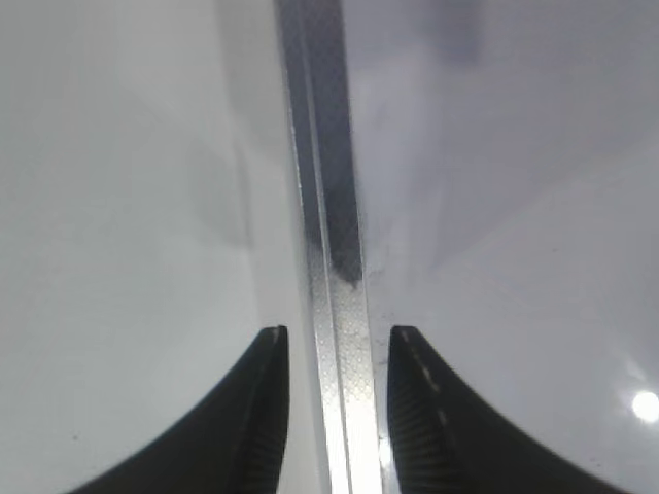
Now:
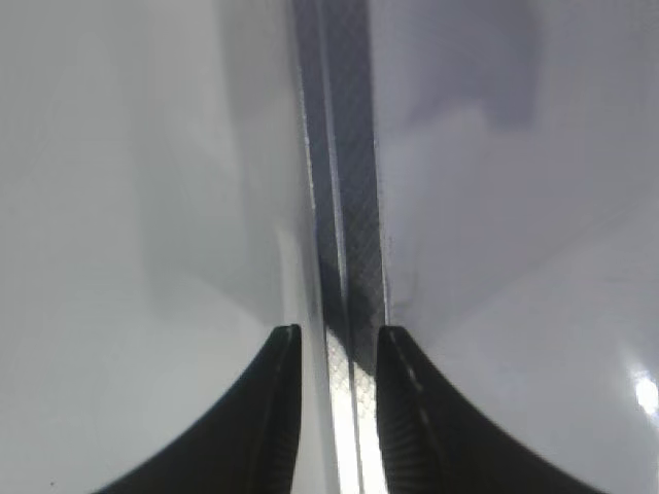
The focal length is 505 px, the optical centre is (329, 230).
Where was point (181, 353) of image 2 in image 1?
[190, 313]
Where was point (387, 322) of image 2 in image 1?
[364, 287]
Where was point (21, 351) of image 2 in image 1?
[57, 310]
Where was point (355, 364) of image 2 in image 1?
[337, 324]
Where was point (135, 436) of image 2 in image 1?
[151, 386]
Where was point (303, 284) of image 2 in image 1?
[292, 254]
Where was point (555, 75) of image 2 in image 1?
[497, 79]
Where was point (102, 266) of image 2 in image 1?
[125, 237]
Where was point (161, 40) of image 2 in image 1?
[175, 53]
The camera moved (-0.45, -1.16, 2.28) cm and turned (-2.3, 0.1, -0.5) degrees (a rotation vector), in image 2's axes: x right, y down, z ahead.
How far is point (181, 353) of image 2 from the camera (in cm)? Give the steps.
Match in image 1: (190, 313)
Lens distortion: small
Without the rotation = (190, 313) rotated by (2.3, -0.1, 0.5) degrees = (189, 291)
Parallax in y = 291 − 353 = -62 px
Pixels from centre = 291 − 230 = 61 px
Depth = (focal length × move down − pixels from centre × move ahead) ÷ parallax = (505 × (-1.16) − 61 × 2.28) ÷ (-62) = (-585.8 − 139.08) ÷ (-62) = -724.88 ÷ (-62) = 11.7 cm
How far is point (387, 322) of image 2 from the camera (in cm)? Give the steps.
Match in image 1: (364, 287)
Lens distortion: small
Without the rotation = (364, 287) rotated by (2.3, -0.1, 0.5) degrees = (363, 267)
Parallax in y = 267 − 322 = -55 px
Pixels from centre = 267 − 230 = 37 px
Depth = (focal length × move down − pixels from centre × move ahead) ÷ parallax = (505 × (-1.16) − 37 × 2.28) ÷ (-55) = (-585.8 − 84.36) ÷ (-55) = -670.16 ÷ (-55) = 12.2 cm
